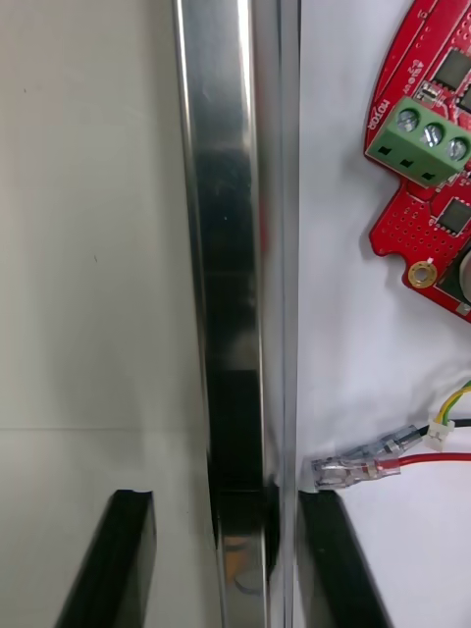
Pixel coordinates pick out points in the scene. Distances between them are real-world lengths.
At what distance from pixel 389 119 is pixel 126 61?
0.05 m

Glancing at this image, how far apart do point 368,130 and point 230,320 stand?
0.167ft

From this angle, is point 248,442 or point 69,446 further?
point 69,446

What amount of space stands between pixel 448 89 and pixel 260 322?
0.06 m

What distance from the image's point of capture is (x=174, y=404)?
0.10 metres

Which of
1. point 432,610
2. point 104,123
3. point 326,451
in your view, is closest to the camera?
point 104,123

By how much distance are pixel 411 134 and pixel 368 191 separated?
17mm

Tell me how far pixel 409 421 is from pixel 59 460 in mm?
99

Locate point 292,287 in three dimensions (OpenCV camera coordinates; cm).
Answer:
(1.6, -0.6, 9.2)

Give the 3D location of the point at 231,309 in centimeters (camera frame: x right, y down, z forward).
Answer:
(0.1, -0.1, 6.5)

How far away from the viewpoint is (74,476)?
0.11 metres

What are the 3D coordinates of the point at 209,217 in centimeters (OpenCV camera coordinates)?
(-0.3, -1.5, 6.0)

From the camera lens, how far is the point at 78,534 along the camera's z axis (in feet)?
0.40

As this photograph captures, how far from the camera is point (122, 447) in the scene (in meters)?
0.11

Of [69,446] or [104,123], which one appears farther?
[69,446]

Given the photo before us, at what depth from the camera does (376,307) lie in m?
0.09

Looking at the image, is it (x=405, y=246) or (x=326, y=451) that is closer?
(x=405, y=246)

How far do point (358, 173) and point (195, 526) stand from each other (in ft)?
0.36

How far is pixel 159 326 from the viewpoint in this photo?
97 mm

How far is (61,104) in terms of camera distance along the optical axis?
8.1 centimetres

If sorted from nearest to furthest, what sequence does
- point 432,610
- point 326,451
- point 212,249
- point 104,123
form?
1. point 212,249
2. point 104,123
3. point 326,451
4. point 432,610

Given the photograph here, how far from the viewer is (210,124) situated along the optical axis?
5.6cm

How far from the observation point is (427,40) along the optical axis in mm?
74
